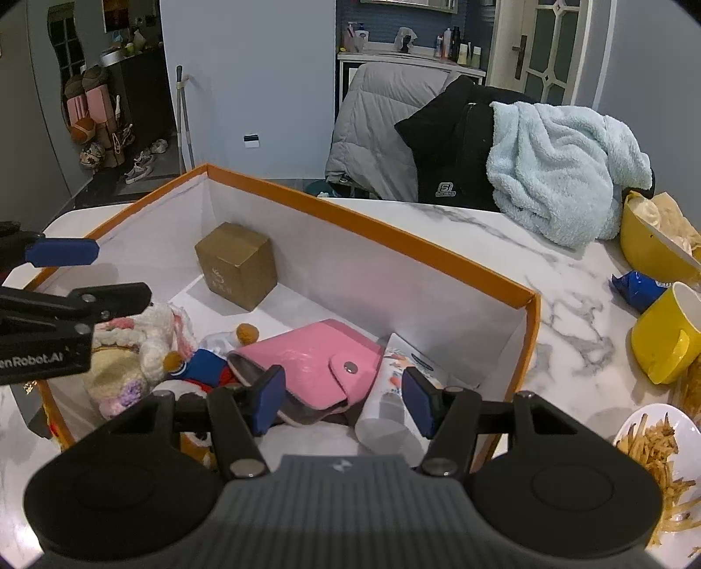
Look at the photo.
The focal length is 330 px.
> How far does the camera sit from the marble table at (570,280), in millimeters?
Its depth is about 339mm.
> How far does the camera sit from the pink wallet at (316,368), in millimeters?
Its depth is about 203mm.
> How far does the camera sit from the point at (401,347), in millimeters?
Its depth is about 247mm.
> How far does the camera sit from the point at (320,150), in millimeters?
Its depth is about 1678mm.
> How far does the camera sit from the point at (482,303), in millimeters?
Its depth is about 188mm.
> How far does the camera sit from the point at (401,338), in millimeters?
Its depth is about 257mm.
